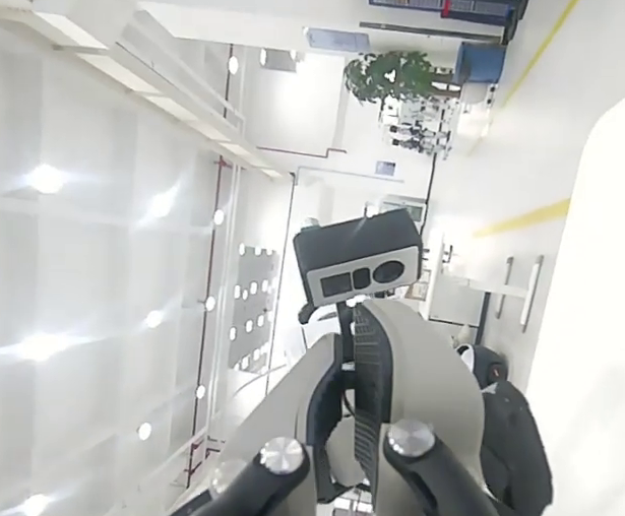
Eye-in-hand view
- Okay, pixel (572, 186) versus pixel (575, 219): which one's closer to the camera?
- Pretty sure it's pixel (575, 219).
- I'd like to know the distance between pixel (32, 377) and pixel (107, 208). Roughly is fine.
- My estimate is 2.4 metres.
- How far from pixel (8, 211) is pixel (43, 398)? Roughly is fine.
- About 2.2 metres apart.
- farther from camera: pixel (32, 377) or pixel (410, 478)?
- That would be pixel (32, 377).
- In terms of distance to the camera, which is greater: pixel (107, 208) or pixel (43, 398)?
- Pixel (107, 208) sits farther back.
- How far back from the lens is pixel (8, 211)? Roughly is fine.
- About 5.4 metres.
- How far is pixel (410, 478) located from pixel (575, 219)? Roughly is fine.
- Roughly 0.6 metres in a straight line.
